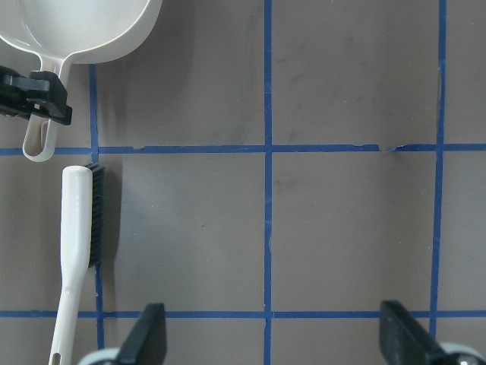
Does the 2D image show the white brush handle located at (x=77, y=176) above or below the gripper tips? In the 2D image, the white brush handle located at (x=77, y=176) is above the gripper tips.
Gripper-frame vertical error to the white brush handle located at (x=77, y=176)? In the tool frame, the vertical correction needed to align with the white brush handle located at (x=77, y=176) is 3.9 cm up.
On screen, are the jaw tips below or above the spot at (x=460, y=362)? The jaw tips appear above the spot at (x=460, y=362) in the photo.
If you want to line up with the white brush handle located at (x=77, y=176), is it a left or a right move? It's left for the white brush handle located at (x=77, y=176).
